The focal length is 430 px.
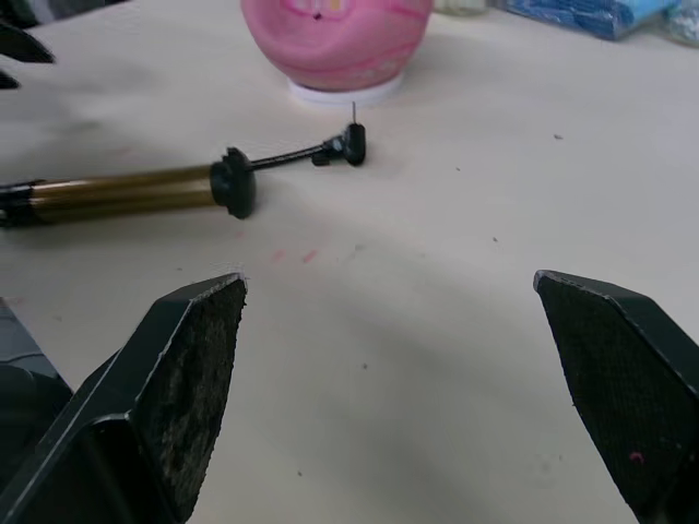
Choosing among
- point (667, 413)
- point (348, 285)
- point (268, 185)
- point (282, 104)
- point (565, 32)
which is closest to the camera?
point (667, 413)

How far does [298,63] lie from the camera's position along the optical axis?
1.176 feet

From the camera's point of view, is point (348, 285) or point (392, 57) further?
point (392, 57)

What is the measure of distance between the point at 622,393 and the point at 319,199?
22.7 centimetres

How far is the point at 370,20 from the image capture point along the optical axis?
32.7 cm

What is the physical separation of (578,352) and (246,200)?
0.220m

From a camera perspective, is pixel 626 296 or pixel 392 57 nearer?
pixel 626 296

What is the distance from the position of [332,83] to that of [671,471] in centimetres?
36.1

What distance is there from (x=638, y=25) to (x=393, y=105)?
12.63 inches

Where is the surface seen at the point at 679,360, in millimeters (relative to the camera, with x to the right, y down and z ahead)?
(48, 15, 61)

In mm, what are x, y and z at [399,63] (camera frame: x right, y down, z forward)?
(45, -172, 375)

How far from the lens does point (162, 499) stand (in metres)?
0.061

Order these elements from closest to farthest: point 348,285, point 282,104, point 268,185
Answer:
point 348,285, point 268,185, point 282,104

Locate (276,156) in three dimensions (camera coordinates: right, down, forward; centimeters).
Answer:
(-5.2, -7.5, 31.4)

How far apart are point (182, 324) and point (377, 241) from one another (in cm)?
18.6

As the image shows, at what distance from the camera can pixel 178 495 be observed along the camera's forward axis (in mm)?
65

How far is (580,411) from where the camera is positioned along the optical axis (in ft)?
0.276

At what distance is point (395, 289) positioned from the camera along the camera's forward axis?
219 mm

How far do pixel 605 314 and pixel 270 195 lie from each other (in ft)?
0.780

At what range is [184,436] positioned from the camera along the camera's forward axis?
2.63 inches

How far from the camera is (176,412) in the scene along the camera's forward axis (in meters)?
0.065

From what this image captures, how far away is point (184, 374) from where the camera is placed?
0.067 metres

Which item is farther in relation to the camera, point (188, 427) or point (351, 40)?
point (351, 40)
